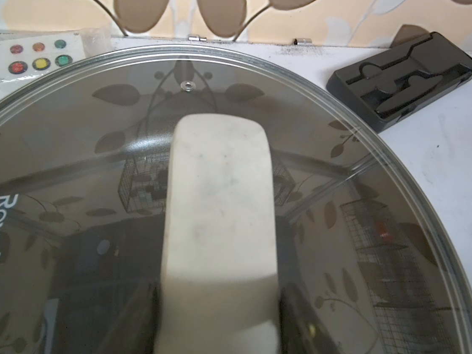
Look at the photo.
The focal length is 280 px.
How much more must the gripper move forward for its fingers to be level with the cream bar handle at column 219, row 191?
1.9cm.
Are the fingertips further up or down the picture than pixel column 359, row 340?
Up.
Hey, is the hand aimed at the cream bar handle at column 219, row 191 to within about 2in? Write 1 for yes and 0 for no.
1
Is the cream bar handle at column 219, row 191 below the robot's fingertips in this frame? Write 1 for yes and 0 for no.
0.
